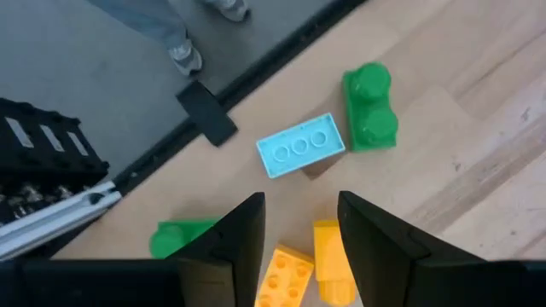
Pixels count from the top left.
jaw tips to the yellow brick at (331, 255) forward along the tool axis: 56 millimeters
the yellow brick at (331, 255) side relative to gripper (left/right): right
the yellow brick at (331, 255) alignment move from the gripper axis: right 28 millimeters / down 74 millimeters
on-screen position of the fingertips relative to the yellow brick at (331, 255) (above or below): above
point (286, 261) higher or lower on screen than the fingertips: lower
